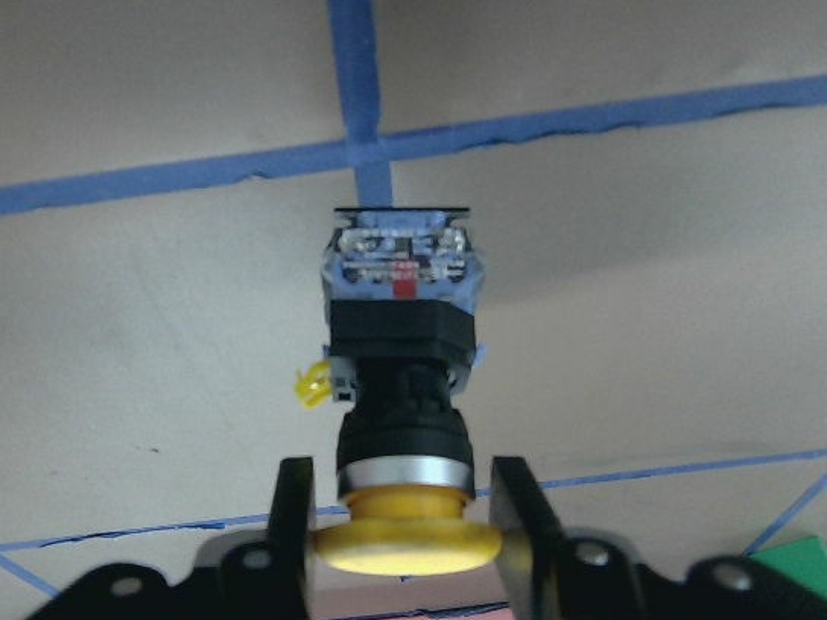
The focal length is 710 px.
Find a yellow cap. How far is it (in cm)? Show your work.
Position in the image: (406, 531)
Edge pixels: (321, 530), (496, 530)
Size in the image = 496 − 321 = 175 px
True size ≈ 3.4 cm
Depth = focal length × true size / size in the image = 710 × 3.4 / 175 = 13.8 cm
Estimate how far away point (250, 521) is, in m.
0.386
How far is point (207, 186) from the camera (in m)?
0.191
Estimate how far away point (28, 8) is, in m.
0.149
